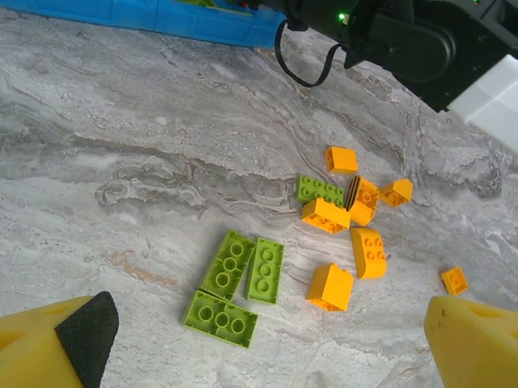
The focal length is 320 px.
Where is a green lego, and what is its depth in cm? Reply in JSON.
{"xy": [211, 315], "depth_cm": 28.1}
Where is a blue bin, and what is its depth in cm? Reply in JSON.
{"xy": [227, 23], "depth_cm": 36.9}
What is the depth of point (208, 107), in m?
0.38
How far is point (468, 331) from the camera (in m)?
0.07
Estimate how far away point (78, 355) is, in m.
0.08
